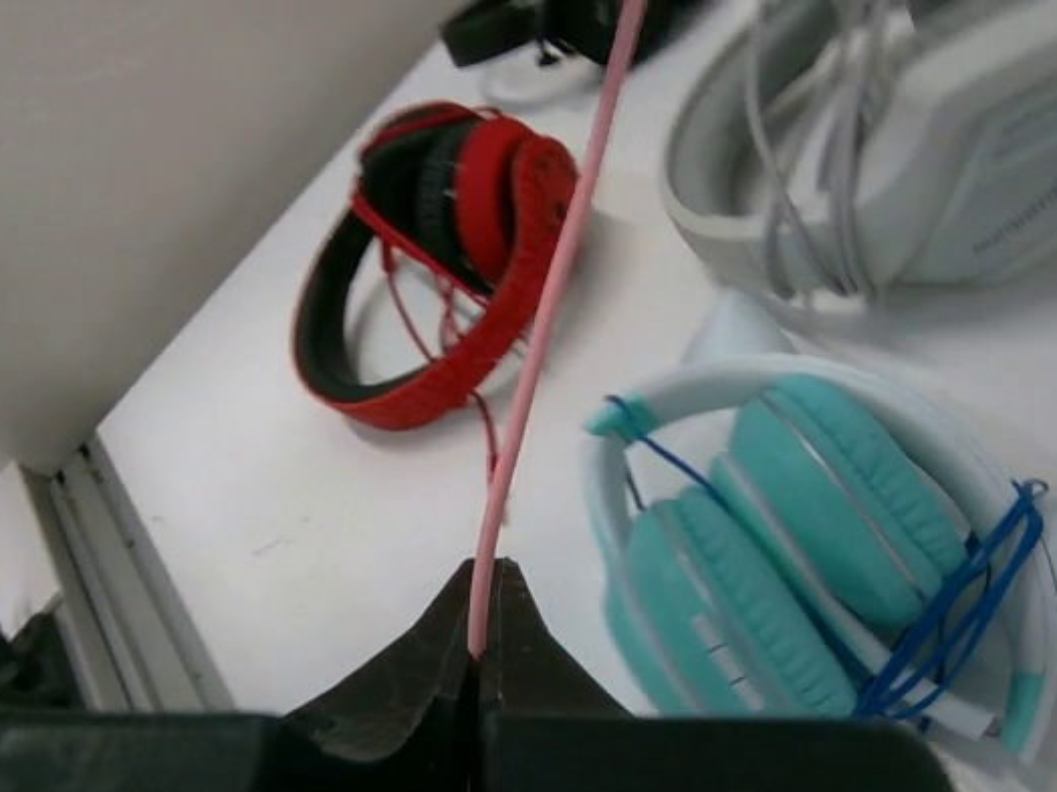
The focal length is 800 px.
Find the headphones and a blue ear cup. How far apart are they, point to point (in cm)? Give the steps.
Headphones: at (458, 190), depth: about 37.1 cm
Blue ear cup: at (715, 635), depth: about 21.9 cm
Gap across the image: about 19.7 cm
Depth gap = 37.1 - 21.9 = 15.2 cm
Total distance = sqrt(gap across the image^2 + depth gap^2) = sqrt(19.7^2 + 15.2^2) = 24.9 cm
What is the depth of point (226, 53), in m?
0.605
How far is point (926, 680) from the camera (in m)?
0.218
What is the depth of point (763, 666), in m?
0.216
